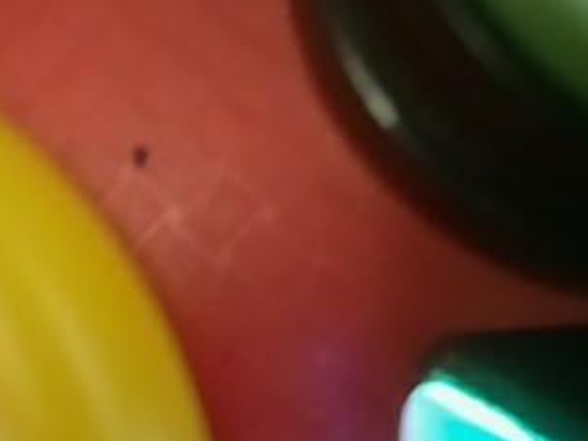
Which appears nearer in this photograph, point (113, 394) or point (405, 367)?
point (113, 394)

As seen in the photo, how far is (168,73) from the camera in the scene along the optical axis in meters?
0.081

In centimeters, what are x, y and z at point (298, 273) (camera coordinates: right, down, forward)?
(0.1, 0.7, 8.0)

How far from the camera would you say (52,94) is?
0.079 meters

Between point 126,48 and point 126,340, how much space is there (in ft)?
0.134

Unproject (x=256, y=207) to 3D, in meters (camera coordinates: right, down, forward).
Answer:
(-0.005, -0.002, 0.080)

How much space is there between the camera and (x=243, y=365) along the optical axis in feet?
0.252

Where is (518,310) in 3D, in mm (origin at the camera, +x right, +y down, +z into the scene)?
(27, 11, 83)

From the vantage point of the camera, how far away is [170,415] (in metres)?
0.060

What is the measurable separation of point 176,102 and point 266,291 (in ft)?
0.088

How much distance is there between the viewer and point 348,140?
0.083 meters

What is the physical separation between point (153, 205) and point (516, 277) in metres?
0.046

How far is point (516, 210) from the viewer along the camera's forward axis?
72 mm

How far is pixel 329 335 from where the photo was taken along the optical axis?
7.9cm

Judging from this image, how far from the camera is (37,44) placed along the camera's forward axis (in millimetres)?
79

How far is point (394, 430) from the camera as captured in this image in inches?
3.08

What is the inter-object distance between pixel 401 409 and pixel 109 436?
0.121ft

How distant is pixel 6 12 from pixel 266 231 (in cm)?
4.6

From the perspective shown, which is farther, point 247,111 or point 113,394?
point 247,111

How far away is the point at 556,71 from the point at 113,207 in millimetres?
51

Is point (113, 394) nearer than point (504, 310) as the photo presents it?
Yes
